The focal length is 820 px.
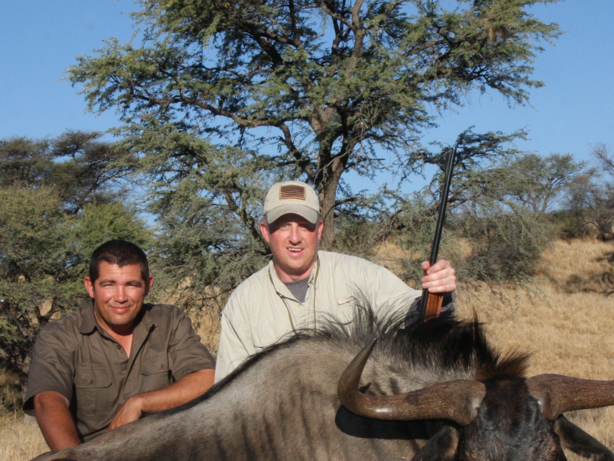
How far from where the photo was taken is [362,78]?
16145 mm

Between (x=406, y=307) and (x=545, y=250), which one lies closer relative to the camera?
(x=406, y=307)

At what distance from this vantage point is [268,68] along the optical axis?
58.4ft

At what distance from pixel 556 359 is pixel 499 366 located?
1822 cm

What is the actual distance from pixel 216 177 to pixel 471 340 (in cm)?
1235

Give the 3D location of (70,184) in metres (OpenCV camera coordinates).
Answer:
(-8.76, -1.71, 30.66)

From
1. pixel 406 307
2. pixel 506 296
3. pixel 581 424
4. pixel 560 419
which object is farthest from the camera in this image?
pixel 506 296

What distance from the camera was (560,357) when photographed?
69.9 ft

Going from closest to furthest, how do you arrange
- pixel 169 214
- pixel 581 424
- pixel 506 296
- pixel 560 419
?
pixel 560 419, pixel 581 424, pixel 169 214, pixel 506 296

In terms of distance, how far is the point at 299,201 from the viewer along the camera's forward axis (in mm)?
5048

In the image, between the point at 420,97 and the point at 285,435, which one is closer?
the point at 285,435

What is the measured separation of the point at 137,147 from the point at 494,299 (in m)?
10.1

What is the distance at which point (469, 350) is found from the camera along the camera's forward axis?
4191 millimetres

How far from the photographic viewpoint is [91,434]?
539 centimetres

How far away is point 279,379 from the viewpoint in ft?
13.9

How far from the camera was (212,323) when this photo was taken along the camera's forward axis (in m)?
18.5

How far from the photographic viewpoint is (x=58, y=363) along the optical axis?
5142mm

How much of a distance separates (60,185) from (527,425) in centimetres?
2839

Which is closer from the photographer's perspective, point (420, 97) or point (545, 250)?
point (420, 97)

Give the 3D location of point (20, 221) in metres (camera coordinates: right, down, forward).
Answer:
(-6.95, -0.22, 19.99)

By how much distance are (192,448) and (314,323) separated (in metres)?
1.01

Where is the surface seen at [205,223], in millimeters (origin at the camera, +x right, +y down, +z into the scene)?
(-2036, -125, 16493)

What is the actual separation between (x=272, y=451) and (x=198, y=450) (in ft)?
1.20
